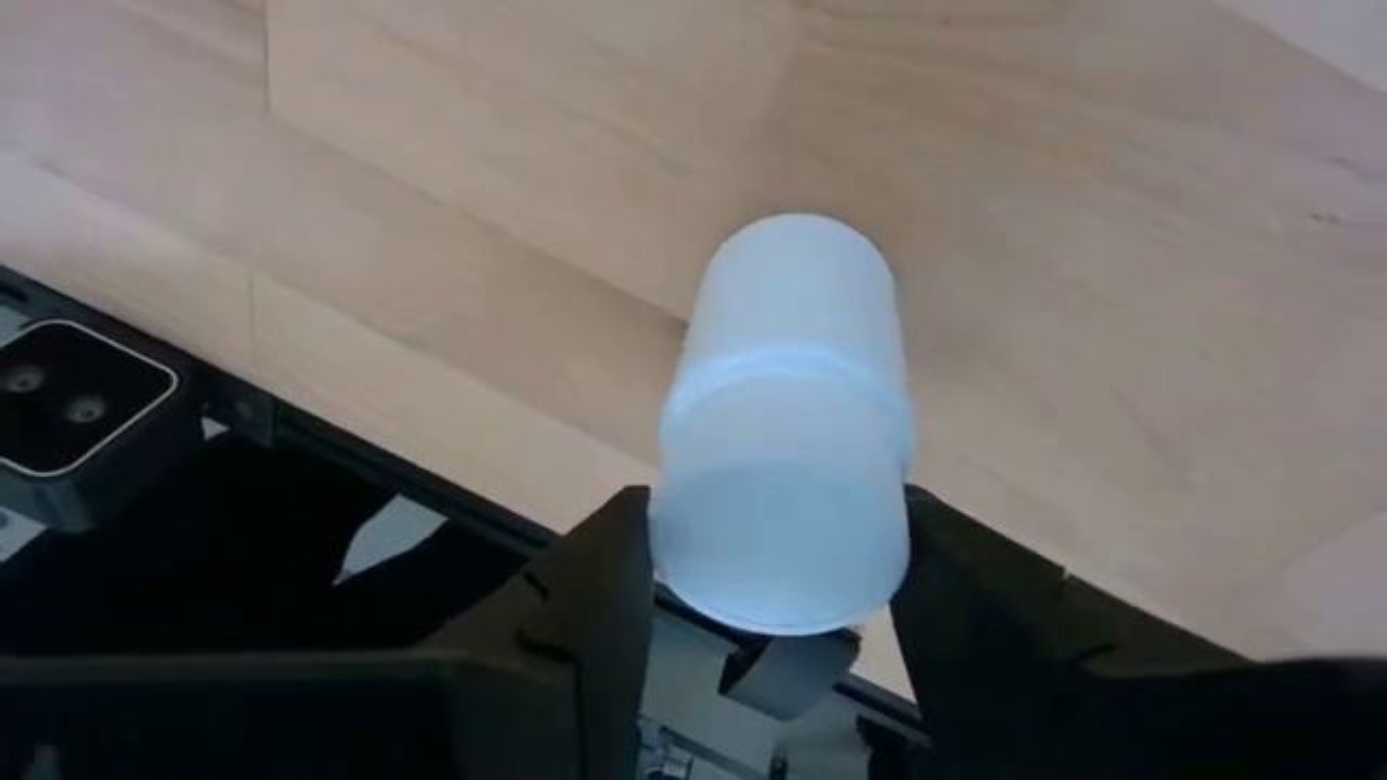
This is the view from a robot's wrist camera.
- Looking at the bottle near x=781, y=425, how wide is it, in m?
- Something like 0.038 m.
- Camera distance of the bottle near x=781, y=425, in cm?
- That's 9.3 cm.
